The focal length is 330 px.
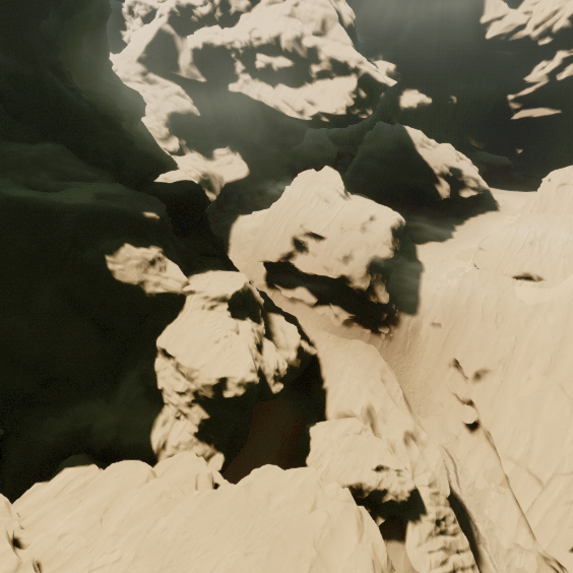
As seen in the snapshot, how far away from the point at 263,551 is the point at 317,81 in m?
50.8

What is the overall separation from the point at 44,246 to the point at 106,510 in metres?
14.1

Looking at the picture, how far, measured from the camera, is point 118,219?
19.9 meters

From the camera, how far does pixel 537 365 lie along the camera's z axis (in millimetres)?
25102

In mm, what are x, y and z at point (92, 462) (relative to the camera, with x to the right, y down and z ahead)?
(-8913, 8143, 14527)

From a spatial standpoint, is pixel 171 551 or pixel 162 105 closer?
pixel 171 551

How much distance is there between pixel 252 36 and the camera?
47219 millimetres

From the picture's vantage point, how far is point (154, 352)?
18.8 meters

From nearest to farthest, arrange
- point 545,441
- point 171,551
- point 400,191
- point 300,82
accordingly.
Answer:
point 171,551
point 545,441
point 300,82
point 400,191

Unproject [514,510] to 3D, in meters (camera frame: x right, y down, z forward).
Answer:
(16.07, 15.83, 22.26)

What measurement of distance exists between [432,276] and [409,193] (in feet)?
57.0

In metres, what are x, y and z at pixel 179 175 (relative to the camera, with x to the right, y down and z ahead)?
(-13.17, -13.54, 40.54)

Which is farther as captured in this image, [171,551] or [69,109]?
[69,109]

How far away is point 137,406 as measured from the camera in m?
17.3

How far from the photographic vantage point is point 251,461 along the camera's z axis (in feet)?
80.4

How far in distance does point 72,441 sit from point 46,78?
24422 millimetres

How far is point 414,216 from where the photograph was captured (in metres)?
48.7

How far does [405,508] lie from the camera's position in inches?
701

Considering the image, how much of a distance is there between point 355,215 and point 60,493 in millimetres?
33085

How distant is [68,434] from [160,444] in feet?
15.5

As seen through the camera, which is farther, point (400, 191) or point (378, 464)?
point (400, 191)

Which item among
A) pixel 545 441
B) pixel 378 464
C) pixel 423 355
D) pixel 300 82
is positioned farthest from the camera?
pixel 300 82

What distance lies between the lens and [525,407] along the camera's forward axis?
2370cm
